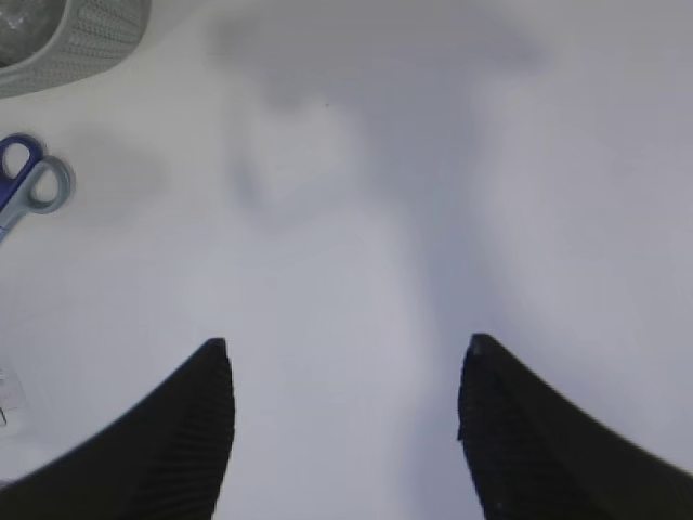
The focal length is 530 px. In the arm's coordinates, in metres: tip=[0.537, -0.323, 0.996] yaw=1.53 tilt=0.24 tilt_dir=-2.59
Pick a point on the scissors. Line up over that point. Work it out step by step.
Scissors: pixel (17, 194)
Where the gripper would land: (382, 205)
Offset right in the picture ≈ -0.222 m
Offset up in the picture ≈ 0.005 m
Picture right, in the arm's axes = (cos(yaw), sin(yaw)) = (cos(1.53), sin(1.53)) = (0.041, 0.999)
Picture up, in the arm's axes = (-sin(yaw), cos(yaw)) = (-0.999, 0.041)
Move = offset right × picture right + offset up × picture up = -0.222 × (0.041, 0.999) + 0.005 × (-0.999, 0.041) = (-0.014, -0.222) m
Goal = tip + move = (0.537, -0.323) + (-0.014, -0.222) = (0.523, -0.545) m
Distance to move = √((-0.014)² + (-0.222)²) = 0.222 m
Lined up before the move (within 0.02 m)? 0.222 ≥ 0.02, so no
